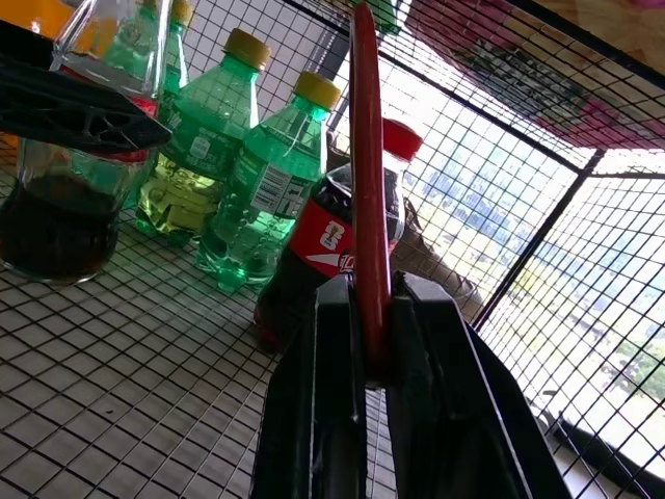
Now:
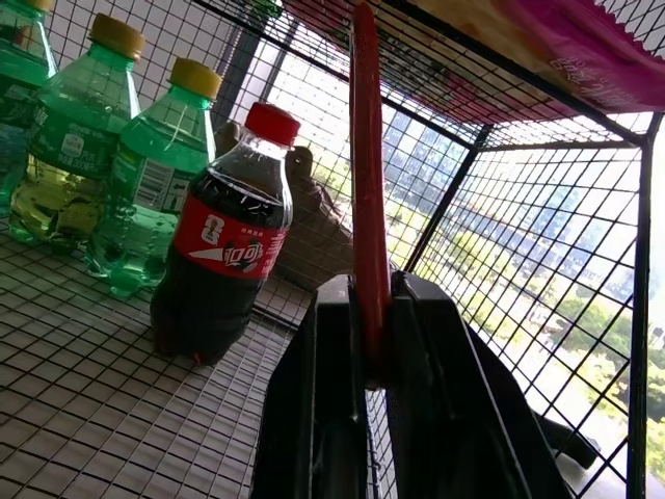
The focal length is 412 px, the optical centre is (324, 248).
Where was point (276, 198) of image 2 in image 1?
[391, 210]
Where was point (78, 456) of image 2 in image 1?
[207, 437]
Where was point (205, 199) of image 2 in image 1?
[327, 205]
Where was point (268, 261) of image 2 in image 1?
hidden
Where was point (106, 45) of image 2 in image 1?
[238, 57]
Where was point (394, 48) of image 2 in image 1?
[532, 70]
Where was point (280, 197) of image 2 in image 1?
[394, 209]
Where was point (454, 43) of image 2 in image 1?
[618, 67]
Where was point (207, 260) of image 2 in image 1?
[322, 264]
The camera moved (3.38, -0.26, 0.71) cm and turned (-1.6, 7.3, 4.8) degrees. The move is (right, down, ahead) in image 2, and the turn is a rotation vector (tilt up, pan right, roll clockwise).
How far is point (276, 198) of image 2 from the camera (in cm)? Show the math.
Match in image 1: (391, 210)
Lens distortion: small
Without the rotation = (391, 210) rotated by (1.6, -7.3, -4.8) degrees = (334, 196)
Disparity in x = 334 − 276 = 58 px
Pixels from centre = 334 − 324 = 10 px
Depth = (focal length × move right − pixels from centre × move ahead) / disparity = (412 × 3.38 − 10 × 0.71) / 58 = (1392.56 − 7.1) / 58 = 1385.46 / 58 = 23.9 cm
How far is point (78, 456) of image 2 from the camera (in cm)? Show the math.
Match in image 1: (207, 437)
Lens distortion: small
Without the rotation = (207, 437) rotated by (1.6, -7.3, -4.8) degrees = (166, 443)
Disparity in x = 166 − 78 = 88 px
Pixels from centre = 166 − 324 = -158 px
Depth = (focal length × move right − pixels from centre × move ahead) / disparity = (412 × 3.38 − (-158) × 0.71) / 88 = (1392.56 − (-112.18)) / 88 = 1504.74 / 88 = 17.1 cm
